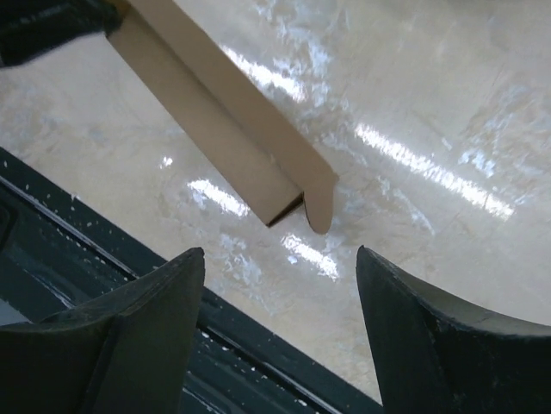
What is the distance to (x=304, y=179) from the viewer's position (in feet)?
0.686

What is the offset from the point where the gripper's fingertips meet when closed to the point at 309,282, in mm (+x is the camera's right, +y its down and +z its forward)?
(27, 47, 164)

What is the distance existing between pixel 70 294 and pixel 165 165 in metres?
0.181

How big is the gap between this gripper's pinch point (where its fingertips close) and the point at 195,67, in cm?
12.7

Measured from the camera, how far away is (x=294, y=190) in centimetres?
21.3

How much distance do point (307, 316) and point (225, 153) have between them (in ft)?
0.579

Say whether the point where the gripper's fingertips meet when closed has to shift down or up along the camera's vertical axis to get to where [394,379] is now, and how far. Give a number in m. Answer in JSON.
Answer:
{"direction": "down", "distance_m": 0.030}

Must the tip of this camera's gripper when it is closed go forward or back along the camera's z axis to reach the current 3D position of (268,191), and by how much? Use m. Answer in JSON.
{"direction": "forward", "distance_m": 0.067}

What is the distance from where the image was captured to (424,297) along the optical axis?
3.44 inches

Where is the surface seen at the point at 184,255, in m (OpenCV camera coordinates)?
(-0.037, 0.016, 0.129)

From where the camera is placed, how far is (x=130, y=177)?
1.129 feet

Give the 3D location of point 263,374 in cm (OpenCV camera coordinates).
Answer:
(-1.8, 15.8, 32.8)

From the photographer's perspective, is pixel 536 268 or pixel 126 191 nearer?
pixel 536 268

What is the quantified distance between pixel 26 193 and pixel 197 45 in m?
0.306

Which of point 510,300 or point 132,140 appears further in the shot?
point 132,140

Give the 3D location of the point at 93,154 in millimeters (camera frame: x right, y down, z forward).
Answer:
(-198, -60, 352)

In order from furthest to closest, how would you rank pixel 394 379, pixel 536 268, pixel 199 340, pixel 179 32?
pixel 199 340 > pixel 536 268 > pixel 179 32 > pixel 394 379

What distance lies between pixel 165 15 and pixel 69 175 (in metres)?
0.238

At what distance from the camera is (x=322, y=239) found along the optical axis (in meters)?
0.307

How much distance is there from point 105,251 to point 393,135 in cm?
31.2

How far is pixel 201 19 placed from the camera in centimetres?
31.5

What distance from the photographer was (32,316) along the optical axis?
1.226ft

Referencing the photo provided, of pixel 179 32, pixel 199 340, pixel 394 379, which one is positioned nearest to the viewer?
pixel 394 379

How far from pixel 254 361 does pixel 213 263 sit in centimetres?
10.4

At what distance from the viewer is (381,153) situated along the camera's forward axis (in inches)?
11.43

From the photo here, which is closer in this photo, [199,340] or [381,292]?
[381,292]

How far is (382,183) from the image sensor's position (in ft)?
0.958
